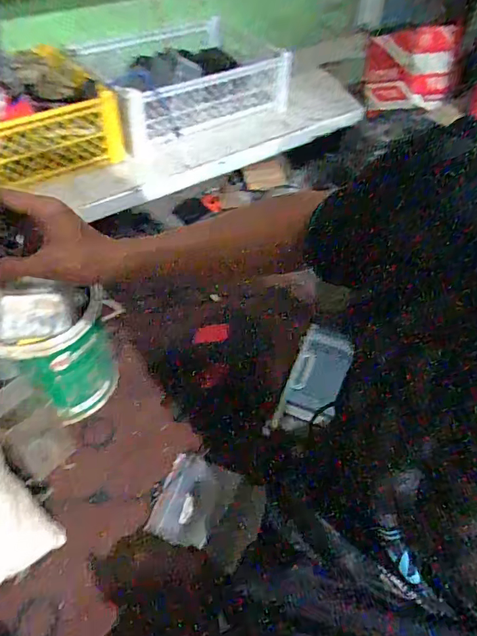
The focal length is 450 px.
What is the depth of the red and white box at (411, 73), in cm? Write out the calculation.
Opposite edges: (363, 67), (455, 67)
Physical size ≈ 21.2 cm
Size in the image = 455 - 363 = 92 px
Depth = focal length · physical size / size in the image = 450 · 21.2 / 92 = 103.7 cm
